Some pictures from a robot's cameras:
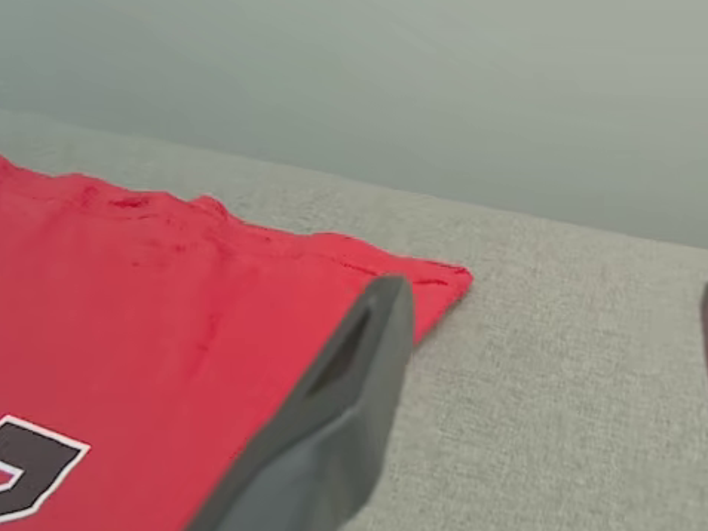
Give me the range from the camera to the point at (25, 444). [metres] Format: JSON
{"estimate_m": 0.346}
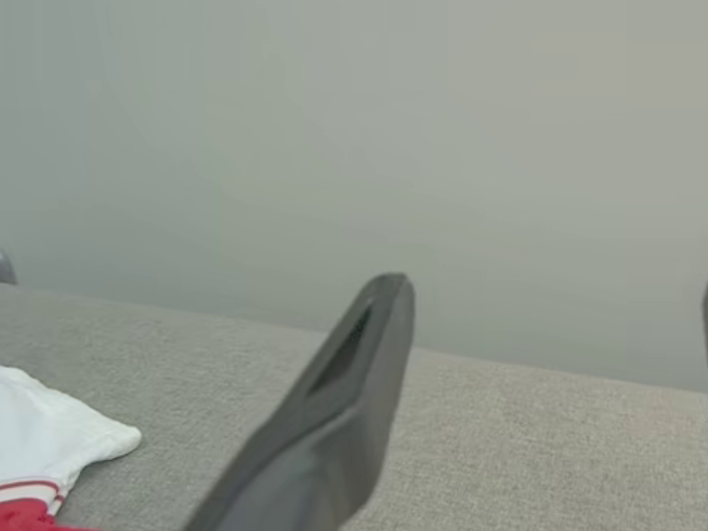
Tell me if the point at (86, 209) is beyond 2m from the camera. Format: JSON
{"estimate": false}
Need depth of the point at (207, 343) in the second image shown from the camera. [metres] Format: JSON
{"estimate_m": 0.510}
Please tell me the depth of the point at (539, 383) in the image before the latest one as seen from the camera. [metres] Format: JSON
{"estimate_m": 0.344}
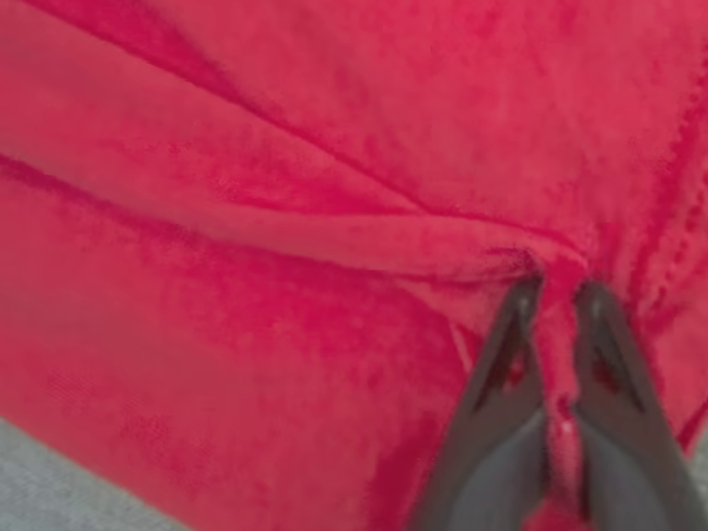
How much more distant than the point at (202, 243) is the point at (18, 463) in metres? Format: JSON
{"estimate_m": 0.027}
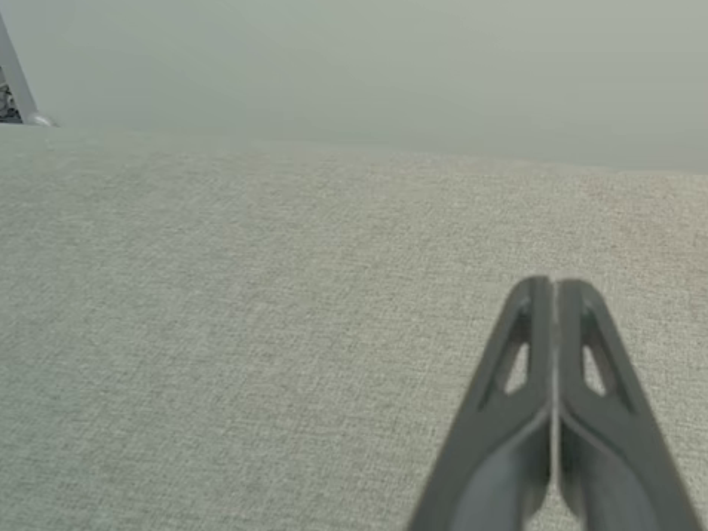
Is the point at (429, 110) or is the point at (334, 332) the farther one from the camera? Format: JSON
{"estimate": "point at (429, 110)"}
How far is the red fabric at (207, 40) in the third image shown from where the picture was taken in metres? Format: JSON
{"estimate_m": 0.119}
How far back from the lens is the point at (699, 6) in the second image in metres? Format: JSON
{"estimate_m": 0.514}
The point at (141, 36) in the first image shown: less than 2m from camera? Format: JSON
{"estimate": true}
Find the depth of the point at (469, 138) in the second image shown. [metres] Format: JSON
{"estimate_m": 0.643}
